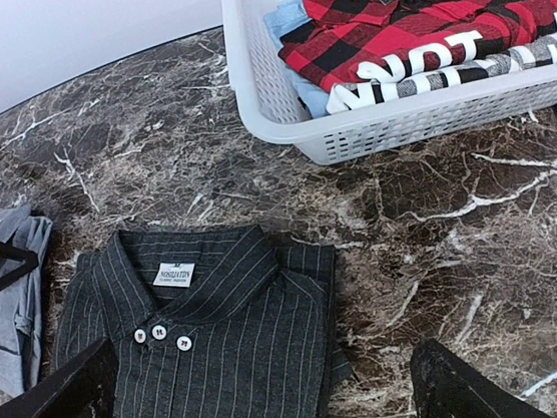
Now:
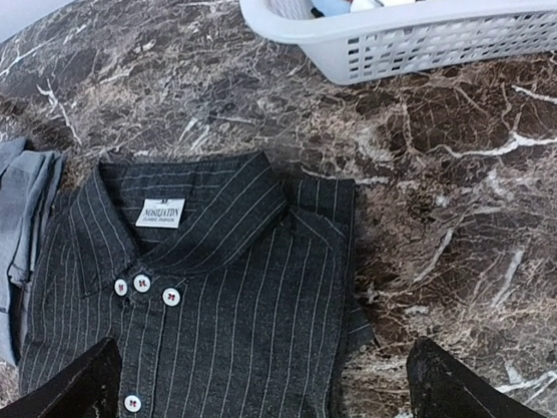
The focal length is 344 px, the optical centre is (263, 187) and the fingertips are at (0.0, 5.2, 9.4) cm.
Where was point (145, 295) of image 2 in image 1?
[162, 342]
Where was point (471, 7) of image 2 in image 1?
[421, 104]
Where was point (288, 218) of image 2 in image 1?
[279, 278]
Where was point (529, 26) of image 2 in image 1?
[479, 105]
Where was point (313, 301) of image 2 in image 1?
[301, 344]
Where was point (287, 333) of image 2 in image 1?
[280, 371]
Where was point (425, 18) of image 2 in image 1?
[383, 118]
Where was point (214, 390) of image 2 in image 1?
out of view
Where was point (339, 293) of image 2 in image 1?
[321, 336]
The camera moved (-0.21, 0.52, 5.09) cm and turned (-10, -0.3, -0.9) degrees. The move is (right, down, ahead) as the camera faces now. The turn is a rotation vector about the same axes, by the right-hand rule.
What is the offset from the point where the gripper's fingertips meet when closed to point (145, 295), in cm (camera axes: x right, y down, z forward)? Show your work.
Match in image 1: (162, 342)
Lens distortion: too large to triangulate
Depth: about 20.8 cm
Right of the camera: about -7.7 cm
Down from the camera: about 7.1 cm
From the fingertips = (right, down, depth) - fingertips = (-7.7, 7.1, 20.8) - (0.0, 5.2, 9.4) = (-7.7, 1.9, 11.4) cm
Would the fingertips close on that exact spot? no
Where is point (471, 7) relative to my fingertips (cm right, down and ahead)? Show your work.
Match in image 1: (421, 104)
Lens distortion: too large to triangulate
Depth: about 12.8 cm
Right of the camera: about 9.9 cm
Down from the camera: about -8.6 cm
From the fingertips = (right, down, depth) - fingertips = (9.9, -8.6, 12.8) - (0.0, 5.2, 9.4) = (9.9, -13.8, 3.4) cm
Would the fingertips close on that exact spot? no
